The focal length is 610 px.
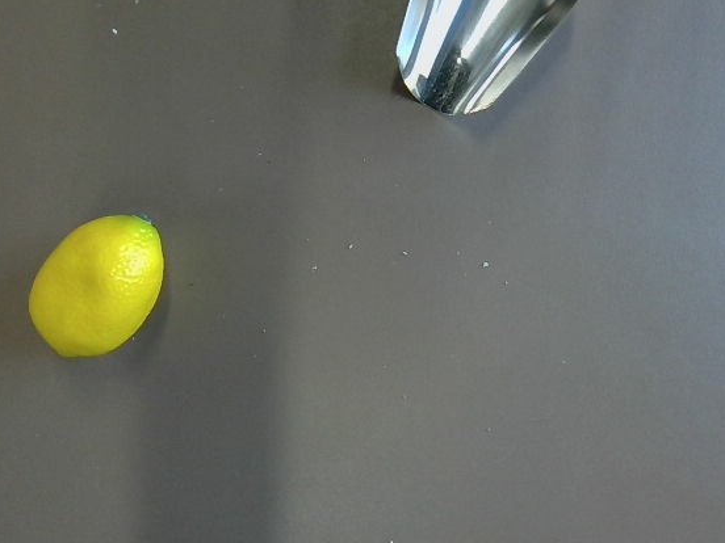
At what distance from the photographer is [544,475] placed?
391 mm

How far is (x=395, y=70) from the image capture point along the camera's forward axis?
0.386 metres

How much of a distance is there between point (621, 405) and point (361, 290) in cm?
18.4

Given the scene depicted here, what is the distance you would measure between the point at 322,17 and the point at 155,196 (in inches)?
6.12

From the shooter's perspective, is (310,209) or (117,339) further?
(310,209)

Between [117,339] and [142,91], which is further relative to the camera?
[142,91]

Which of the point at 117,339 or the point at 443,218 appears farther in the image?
the point at 443,218

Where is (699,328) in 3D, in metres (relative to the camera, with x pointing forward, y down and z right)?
(0.388, 0.037, 0.218)

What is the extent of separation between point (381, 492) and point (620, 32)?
1.094ft

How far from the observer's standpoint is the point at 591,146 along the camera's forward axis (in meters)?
0.386

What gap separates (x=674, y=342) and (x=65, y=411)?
394mm

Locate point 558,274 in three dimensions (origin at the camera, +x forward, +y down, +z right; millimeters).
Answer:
(388, 2, 126)

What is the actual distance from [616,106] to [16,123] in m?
0.382

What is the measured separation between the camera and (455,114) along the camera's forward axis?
15.20 inches

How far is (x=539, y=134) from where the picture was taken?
38.6 cm

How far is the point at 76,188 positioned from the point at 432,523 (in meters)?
0.313

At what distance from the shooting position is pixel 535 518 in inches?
15.43

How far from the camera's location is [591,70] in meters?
0.385

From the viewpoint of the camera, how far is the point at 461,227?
1.273 feet

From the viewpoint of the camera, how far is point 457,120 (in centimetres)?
38.7

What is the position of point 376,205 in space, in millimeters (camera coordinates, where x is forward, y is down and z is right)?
(388, -42, 9)
